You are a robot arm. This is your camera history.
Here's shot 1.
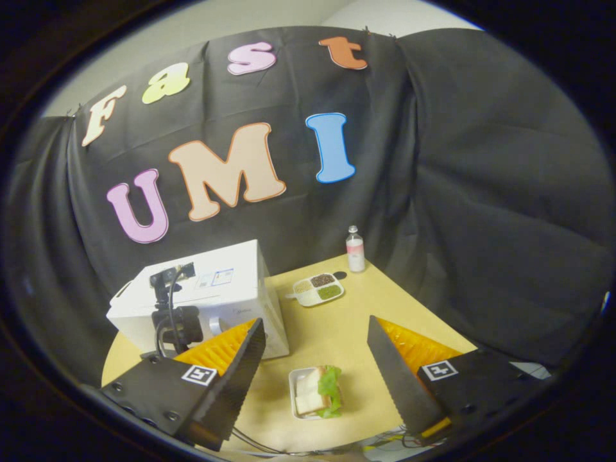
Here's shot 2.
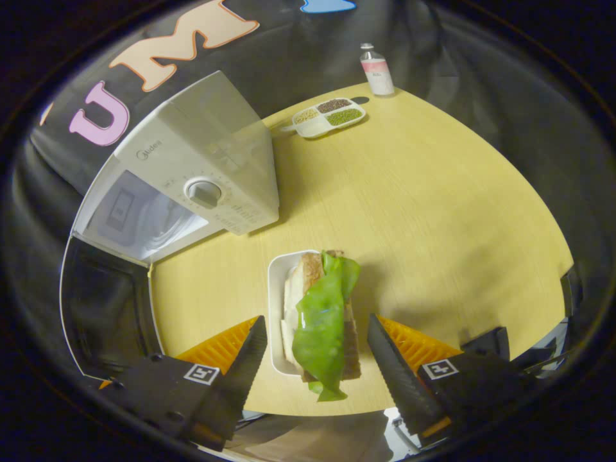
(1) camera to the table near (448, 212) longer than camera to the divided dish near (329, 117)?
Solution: nope
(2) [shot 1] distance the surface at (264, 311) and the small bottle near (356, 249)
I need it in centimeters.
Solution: 41.8 cm
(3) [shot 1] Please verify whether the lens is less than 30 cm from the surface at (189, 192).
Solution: nope
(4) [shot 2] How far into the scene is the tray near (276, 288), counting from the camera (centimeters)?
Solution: 21.8 cm
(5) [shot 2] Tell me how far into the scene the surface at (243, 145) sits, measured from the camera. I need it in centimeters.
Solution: 24.3 cm
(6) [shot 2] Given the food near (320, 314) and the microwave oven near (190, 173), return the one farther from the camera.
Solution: the microwave oven
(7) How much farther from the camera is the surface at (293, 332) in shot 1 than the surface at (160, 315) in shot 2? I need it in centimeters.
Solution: 16.0 cm
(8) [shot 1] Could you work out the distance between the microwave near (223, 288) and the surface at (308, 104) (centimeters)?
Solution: 69.5 cm
